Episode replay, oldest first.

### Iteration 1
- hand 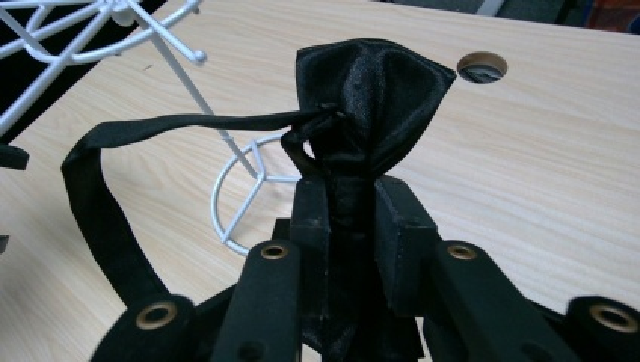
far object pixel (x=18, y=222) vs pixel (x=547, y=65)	pixel (x=18, y=222)
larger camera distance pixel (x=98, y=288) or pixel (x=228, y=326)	pixel (x=98, y=288)
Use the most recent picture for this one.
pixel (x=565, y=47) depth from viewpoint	13.1 inches

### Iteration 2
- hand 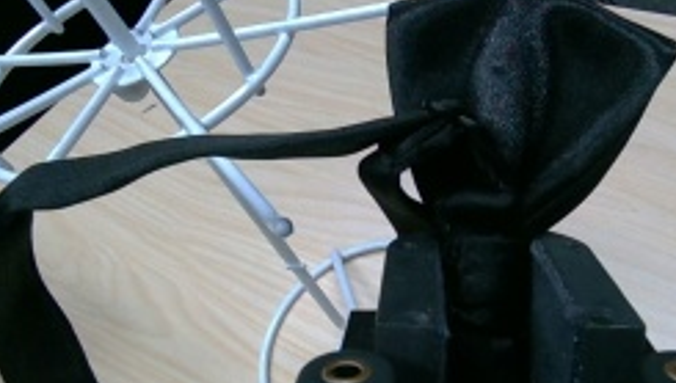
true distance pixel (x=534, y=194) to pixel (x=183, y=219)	15.0 inches
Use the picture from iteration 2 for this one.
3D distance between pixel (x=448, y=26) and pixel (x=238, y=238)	13.1 inches
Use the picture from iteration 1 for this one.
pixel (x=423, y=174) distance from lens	11.8 inches
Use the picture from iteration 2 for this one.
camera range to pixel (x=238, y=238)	16.3 inches
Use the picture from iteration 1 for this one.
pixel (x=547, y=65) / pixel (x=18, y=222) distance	24.3 inches
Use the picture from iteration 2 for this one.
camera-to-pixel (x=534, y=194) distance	3.6 inches
